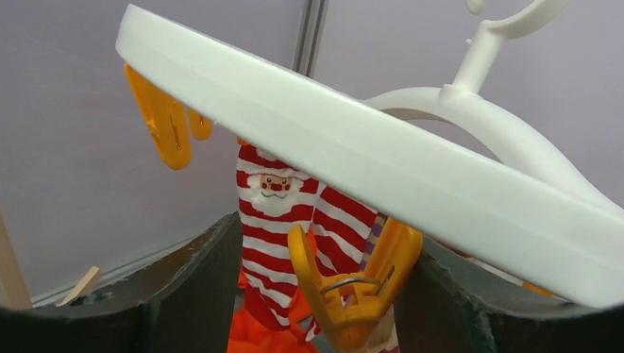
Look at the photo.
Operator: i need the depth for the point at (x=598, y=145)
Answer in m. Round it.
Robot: The point at (x=598, y=145) appears at a camera distance of 0.47 m.
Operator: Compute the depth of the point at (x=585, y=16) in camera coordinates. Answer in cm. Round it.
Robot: The depth of the point at (x=585, y=16) is 45 cm.
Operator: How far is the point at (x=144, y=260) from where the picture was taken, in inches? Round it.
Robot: The point at (x=144, y=260) lies at roughly 28 in from the camera.
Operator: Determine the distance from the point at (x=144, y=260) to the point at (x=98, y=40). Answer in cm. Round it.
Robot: From the point at (x=144, y=260) to the point at (x=98, y=40) it is 38 cm.
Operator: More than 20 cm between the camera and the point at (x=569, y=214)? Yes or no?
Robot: No
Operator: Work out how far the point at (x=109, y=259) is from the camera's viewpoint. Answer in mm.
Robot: The estimated depth of the point at (x=109, y=259) from the camera is 703 mm.
